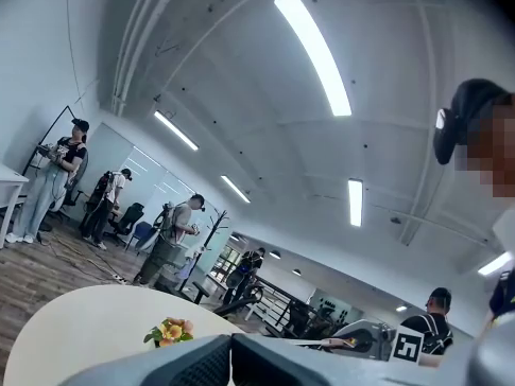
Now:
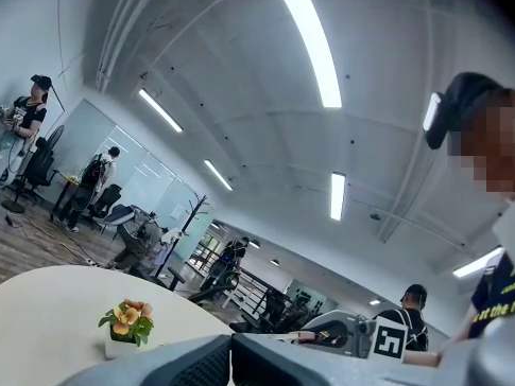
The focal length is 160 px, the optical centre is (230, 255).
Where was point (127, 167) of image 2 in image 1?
[148, 185]
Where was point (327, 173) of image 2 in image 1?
[343, 180]
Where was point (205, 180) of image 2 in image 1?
[223, 195]
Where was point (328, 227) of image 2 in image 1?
[348, 233]
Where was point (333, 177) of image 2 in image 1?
[350, 184]
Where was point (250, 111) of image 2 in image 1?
[262, 125]
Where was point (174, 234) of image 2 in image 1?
[197, 249]
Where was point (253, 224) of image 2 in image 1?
[272, 235]
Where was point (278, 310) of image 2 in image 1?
[302, 321]
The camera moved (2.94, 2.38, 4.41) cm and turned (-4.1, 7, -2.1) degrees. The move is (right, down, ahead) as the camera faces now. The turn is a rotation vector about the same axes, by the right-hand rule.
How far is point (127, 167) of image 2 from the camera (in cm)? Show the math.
Same point in image 1: (148, 185)
Lens distortion: too large to triangulate
Estimated depth: about 337.2 cm
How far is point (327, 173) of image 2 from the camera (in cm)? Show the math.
Same point in image 1: (343, 180)
Lens distortion: too large to triangulate
Estimated depth: about 288.3 cm
